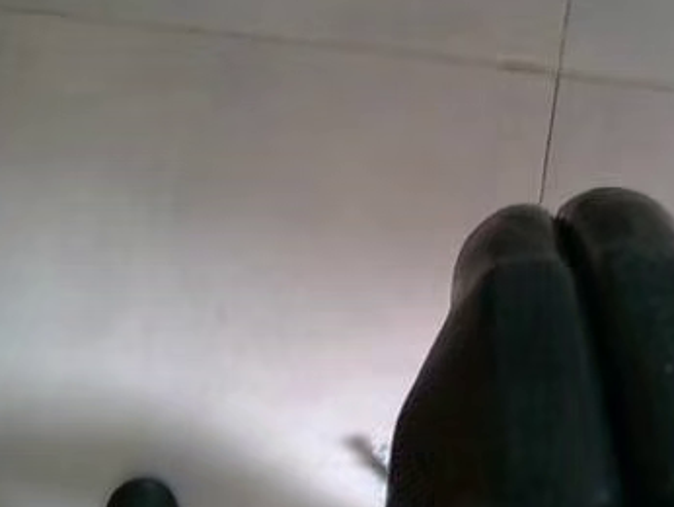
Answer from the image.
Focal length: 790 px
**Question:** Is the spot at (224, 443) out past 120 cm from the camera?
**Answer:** no

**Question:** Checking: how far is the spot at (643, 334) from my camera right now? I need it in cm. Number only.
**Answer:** 6.1

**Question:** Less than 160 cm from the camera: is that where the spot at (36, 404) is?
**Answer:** yes

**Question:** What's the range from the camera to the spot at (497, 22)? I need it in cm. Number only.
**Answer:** 70.2

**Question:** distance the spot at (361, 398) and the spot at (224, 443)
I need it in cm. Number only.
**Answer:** 12.6

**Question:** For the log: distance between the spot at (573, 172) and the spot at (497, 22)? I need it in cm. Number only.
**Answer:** 15.7

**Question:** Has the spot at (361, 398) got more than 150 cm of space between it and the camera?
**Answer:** no

